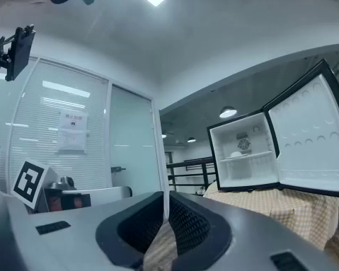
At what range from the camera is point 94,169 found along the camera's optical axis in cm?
102.6

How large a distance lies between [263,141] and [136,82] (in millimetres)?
2145

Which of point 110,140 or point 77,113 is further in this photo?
point 110,140

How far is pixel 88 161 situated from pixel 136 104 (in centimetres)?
123.3

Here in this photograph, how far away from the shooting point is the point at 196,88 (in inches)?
70.61

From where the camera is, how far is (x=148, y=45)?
2.123 m

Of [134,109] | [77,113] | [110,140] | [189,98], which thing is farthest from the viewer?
[189,98]

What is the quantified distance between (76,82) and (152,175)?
1.771 metres

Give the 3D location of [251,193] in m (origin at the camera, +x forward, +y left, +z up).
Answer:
(0.496, -0.488, -0.337)

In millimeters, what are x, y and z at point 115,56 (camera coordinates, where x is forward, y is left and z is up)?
(1691, 1034, 1565)

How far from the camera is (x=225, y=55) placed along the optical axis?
1517 millimetres

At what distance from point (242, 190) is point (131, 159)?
53.88 inches

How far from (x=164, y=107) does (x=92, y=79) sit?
1408mm

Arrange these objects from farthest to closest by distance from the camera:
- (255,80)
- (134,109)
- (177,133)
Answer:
(177,133), (255,80), (134,109)

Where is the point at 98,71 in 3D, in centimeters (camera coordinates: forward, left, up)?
(135.3, 111.1, 101.6)

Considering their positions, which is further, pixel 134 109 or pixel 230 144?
pixel 134 109

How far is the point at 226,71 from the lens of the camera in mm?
1476

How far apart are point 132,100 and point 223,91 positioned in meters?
2.765

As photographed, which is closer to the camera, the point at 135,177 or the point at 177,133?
the point at 135,177

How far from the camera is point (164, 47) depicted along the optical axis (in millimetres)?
2277

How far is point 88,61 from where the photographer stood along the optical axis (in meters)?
1.252

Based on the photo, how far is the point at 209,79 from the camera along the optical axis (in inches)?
65.35

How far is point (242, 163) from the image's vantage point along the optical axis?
28.99 inches
